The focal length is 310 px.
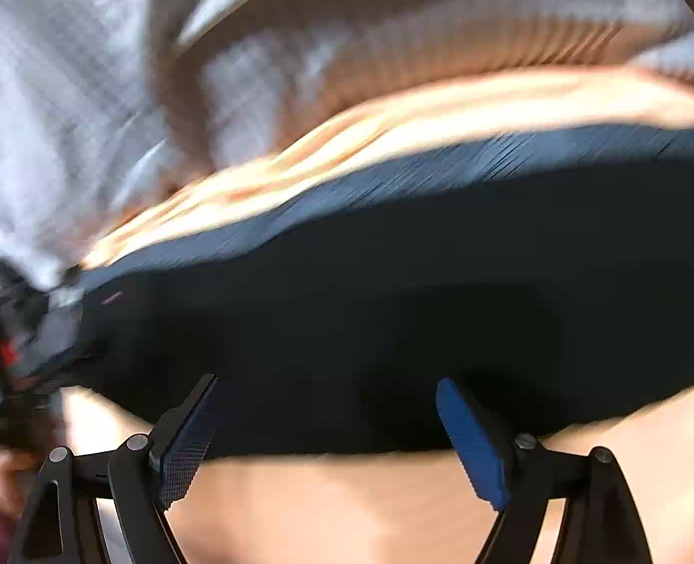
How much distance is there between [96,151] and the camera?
21.4 cm

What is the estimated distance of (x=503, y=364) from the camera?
129 mm

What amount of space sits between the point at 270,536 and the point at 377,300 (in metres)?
0.19

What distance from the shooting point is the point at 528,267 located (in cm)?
13.2

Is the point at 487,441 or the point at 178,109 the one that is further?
the point at 178,109

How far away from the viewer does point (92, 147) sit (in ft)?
0.69

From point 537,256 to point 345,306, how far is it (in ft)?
0.35

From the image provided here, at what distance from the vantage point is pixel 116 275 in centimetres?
31.5

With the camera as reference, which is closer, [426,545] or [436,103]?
[426,545]

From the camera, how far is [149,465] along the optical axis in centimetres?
5.9

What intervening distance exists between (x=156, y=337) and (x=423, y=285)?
24.5 centimetres

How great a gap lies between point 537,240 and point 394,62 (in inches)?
5.57

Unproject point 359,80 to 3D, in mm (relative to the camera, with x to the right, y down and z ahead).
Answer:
(10, -139, 180)

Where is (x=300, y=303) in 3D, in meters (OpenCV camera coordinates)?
(-0.029, 0.013, 0.191)

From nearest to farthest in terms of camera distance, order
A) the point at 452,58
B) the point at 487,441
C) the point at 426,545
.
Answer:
the point at 487,441 < the point at 426,545 < the point at 452,58

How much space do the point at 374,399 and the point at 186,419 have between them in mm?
100

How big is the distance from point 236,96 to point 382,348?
0.659ft

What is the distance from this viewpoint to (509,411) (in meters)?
0.12

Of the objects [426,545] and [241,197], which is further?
[241,197]

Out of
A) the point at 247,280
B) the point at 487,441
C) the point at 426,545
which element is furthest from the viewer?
the point at 247,280

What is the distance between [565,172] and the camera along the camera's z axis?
128 millimetres

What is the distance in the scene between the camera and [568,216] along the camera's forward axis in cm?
12.5

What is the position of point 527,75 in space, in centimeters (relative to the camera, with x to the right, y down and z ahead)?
(12.6, -14.4, 15.1)
